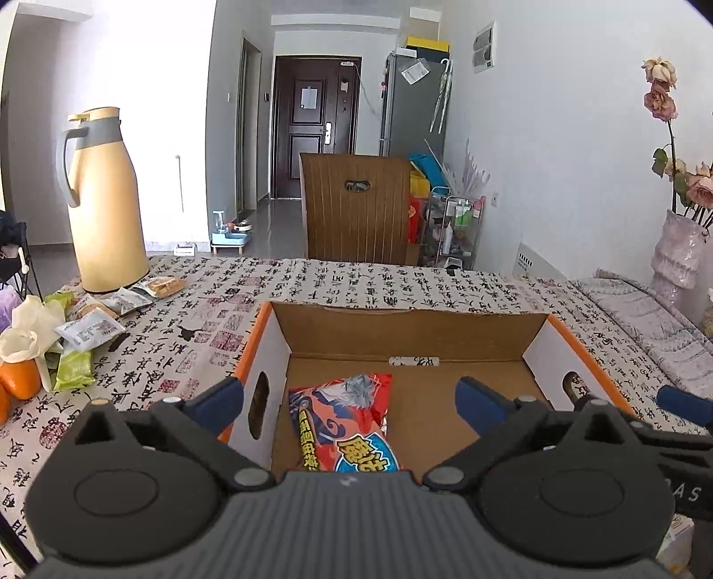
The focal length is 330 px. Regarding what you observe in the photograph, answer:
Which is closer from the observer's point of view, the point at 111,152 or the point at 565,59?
the point at 111,152

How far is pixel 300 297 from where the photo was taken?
49.2cm

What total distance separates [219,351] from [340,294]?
0.698 feet

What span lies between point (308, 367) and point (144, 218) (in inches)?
112.10

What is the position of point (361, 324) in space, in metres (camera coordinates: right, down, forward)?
(0.012, 0.027, 0.348)

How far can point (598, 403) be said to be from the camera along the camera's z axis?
7.6 centimetres

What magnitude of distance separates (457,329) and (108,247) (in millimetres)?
533

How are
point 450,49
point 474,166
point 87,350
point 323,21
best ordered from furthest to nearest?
point 323,21
point 450,49
point 474,166
point 87,350

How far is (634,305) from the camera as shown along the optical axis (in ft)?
1.71

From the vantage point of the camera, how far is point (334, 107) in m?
4.00

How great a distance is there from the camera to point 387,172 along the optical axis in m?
1.11

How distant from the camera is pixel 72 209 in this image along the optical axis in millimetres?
385

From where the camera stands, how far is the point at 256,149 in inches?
138.28

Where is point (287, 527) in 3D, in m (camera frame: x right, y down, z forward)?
(-0.010, 0.038, 0.045)

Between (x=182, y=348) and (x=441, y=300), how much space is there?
38.4 cm

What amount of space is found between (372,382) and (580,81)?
1.38 metres

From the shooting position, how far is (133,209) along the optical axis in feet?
1.53

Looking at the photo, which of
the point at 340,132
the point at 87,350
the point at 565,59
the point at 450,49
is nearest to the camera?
the point at 87,350

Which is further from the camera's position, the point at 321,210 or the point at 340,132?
the point at 340,132

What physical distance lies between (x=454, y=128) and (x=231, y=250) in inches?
83.64

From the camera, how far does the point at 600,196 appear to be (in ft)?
2.87

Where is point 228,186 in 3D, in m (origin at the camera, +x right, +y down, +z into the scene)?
(-1.176, -1.077, 2.955)

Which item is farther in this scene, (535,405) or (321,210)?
(321,210)
